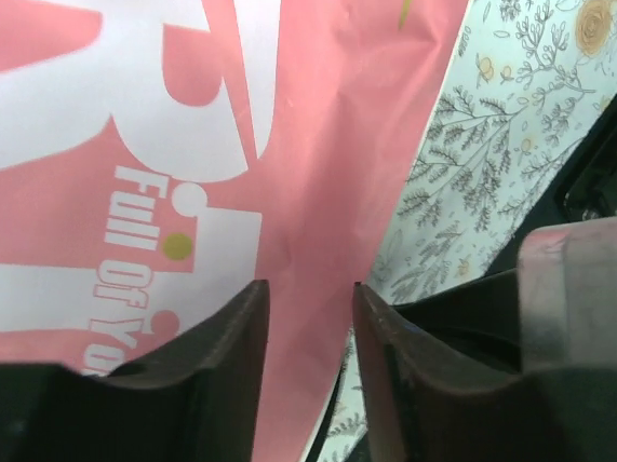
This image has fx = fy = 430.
### Tell me the distance from the viewpoint to the point at (199, 300). (Unit: m) Tell me briefly.
Close to 0.168 m.

### Tell me the distance from the viewpoint to the point at (481, 311). (Unit: m) Tell me briefly.
Close to 0.140 m.

### Tell me the distance from the viewpoint to the point at (80, 126). (Unit: m) Tell me briefly.
Close to 0.142 m.

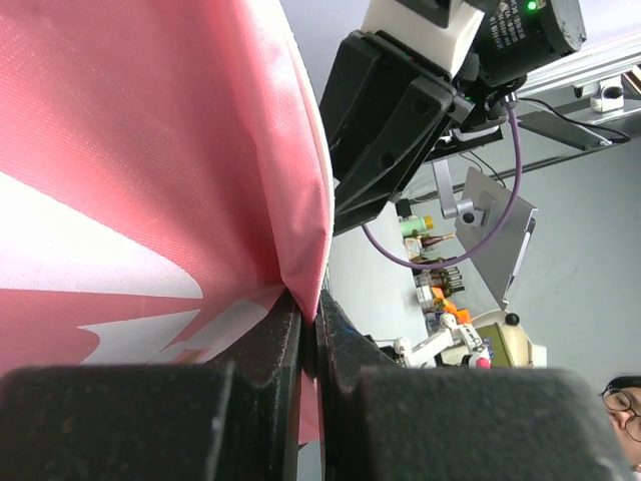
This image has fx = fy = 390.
### Tell me the distance from the viewpoint to the point at (109, 257). (Unit: m) Tell me briefly.
Close to 0.142 m.

### Tell me the distance from the viewpoint to the point at (105, 130). (Unit: m) Tell me briefly.
Close to 0.128 m.

### Tell me the distance from the viewpoint to the point at (216, 277). (Unit: m) Tell me briefly.
Close to 0.154 m.

